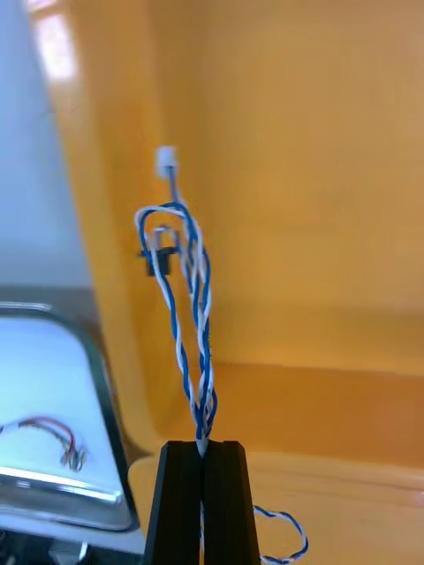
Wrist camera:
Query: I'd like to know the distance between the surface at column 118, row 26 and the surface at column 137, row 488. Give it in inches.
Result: Around 10.0 inches.
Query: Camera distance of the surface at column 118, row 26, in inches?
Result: Its depth is about 5.6 inches.
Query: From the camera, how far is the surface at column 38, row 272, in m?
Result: I'd say 0.242 metres.
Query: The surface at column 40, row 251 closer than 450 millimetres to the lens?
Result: Yes.
